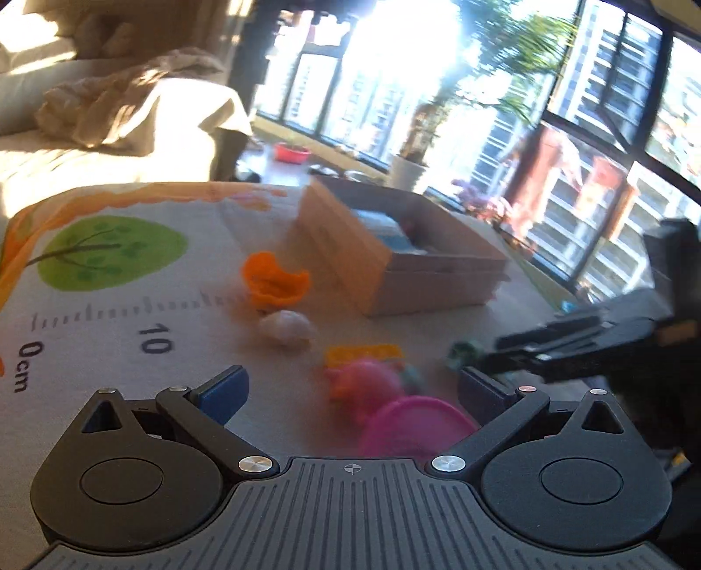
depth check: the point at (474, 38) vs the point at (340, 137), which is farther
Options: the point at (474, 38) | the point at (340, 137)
the point at (340, 137)
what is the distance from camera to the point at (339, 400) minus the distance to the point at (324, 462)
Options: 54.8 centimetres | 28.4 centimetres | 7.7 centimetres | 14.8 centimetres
14.8 centimetres
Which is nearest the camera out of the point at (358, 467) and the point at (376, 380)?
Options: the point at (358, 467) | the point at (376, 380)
the point at (358, 467)
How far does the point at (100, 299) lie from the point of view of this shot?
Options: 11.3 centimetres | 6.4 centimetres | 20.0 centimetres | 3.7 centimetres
20.0 centimetres
